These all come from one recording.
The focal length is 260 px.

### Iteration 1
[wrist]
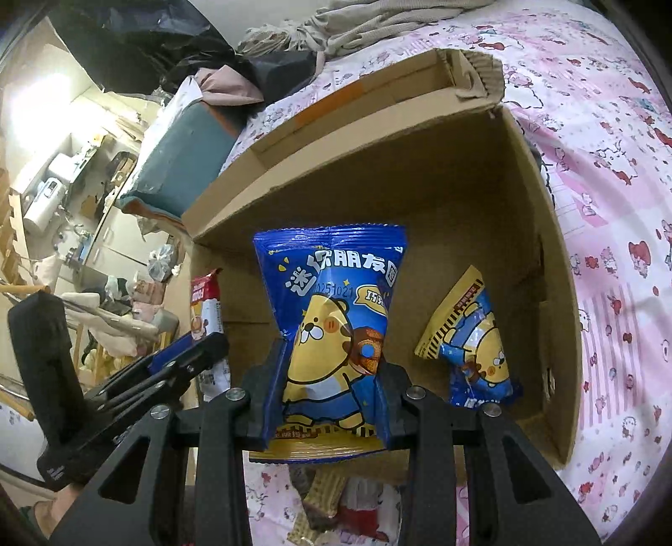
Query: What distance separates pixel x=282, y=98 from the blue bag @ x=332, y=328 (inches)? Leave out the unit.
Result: 32.7

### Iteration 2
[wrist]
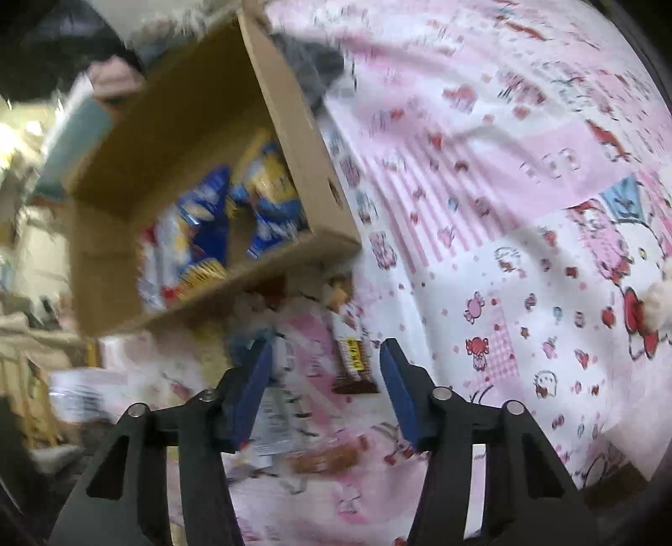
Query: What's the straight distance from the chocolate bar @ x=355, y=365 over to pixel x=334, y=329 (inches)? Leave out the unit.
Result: 1.0

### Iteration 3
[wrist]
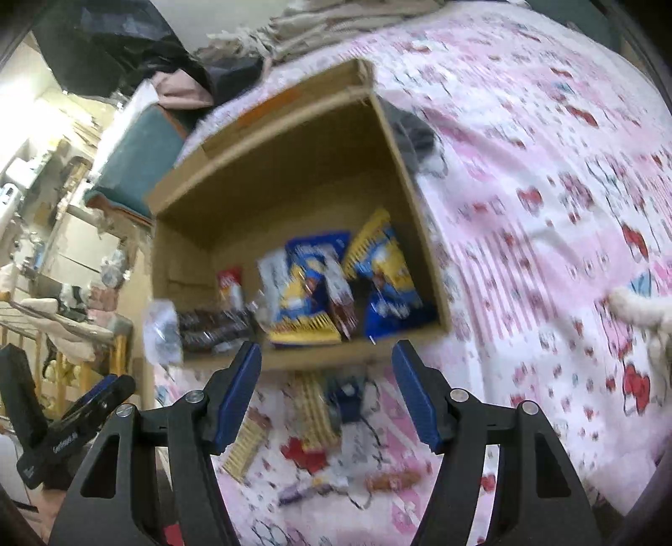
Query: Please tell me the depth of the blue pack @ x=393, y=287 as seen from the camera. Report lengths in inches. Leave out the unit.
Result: 7.7
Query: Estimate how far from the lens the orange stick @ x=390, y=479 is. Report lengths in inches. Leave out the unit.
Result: 7.0
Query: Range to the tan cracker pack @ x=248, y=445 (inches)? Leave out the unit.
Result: 9.9
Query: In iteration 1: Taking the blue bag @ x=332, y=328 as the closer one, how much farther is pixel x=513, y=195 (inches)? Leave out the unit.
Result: 1.3
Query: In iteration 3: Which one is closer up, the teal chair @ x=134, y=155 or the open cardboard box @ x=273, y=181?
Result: open cardboard box
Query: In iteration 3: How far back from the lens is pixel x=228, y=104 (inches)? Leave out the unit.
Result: 26.7
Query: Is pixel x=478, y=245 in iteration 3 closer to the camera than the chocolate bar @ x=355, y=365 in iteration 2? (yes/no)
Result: No
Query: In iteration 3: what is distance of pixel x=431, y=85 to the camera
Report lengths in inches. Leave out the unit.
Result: 12.1
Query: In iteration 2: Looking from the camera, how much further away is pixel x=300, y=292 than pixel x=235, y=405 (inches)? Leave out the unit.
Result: 4.8
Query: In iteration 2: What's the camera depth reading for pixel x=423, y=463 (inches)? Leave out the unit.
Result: 5.0
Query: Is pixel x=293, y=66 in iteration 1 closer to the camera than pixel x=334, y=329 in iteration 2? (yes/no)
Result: No
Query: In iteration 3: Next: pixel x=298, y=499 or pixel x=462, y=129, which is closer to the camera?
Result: pixel x=298, y=499
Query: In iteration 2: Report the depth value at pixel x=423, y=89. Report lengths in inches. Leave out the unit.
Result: 6.6
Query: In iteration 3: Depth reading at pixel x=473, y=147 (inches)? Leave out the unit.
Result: 9.4
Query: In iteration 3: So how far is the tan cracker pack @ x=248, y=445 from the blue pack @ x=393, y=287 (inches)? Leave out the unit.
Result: 9.7
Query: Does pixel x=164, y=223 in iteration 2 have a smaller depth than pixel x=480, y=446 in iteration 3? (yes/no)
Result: No
